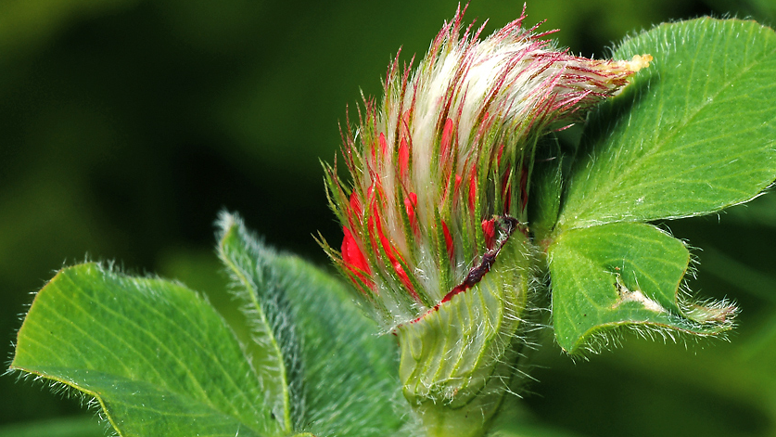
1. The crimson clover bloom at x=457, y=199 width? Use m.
0.010
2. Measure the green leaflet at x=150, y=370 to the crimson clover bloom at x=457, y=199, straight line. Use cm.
2.1
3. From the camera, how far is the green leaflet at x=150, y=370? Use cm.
7.7
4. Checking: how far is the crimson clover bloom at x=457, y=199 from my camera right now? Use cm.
6.7
